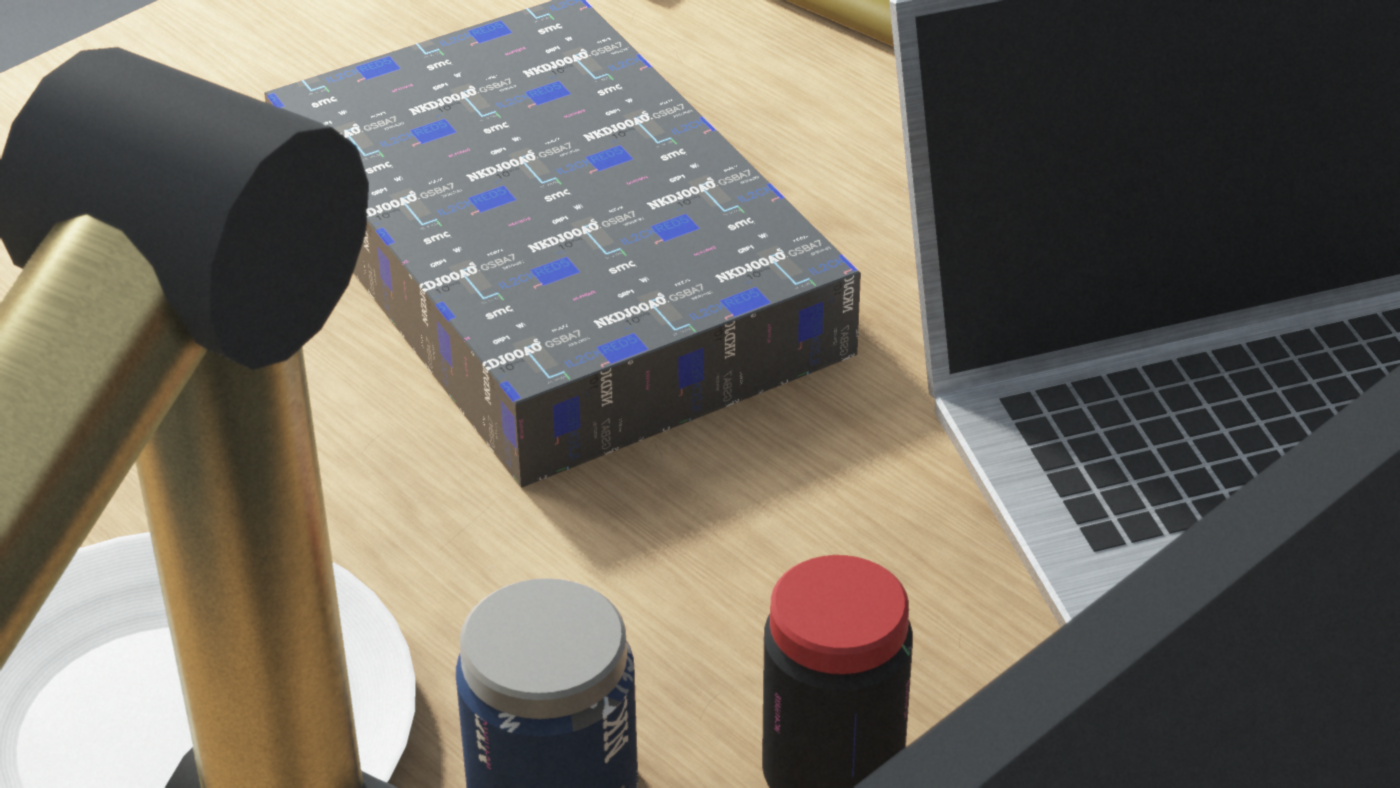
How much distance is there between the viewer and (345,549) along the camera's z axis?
4.068 ft

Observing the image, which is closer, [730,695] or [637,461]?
[730,695]

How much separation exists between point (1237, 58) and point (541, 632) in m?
0.473

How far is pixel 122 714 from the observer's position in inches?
45.61

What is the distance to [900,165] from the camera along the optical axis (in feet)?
4.797

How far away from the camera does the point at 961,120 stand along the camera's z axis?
49.62 inches

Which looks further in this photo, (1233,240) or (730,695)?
(1233,240)

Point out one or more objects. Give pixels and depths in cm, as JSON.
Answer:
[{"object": "box", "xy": [575, 238], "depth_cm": 132.6}]

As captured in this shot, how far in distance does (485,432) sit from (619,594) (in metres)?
0.122

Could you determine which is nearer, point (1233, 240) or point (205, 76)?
point (1233, 240)

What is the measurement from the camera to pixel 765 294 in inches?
50.87

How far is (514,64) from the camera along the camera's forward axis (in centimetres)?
144.1

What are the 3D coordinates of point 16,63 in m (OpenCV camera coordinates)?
(-0.826, -0.399, 3.214)

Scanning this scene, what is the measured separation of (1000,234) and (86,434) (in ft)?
2.121

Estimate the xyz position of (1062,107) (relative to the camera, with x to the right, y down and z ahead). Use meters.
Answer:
(0.174, -0.137, 1.273)

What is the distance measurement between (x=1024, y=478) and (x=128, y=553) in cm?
41.8

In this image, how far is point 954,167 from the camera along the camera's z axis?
126.7 cm

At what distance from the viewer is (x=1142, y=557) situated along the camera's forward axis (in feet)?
3.990
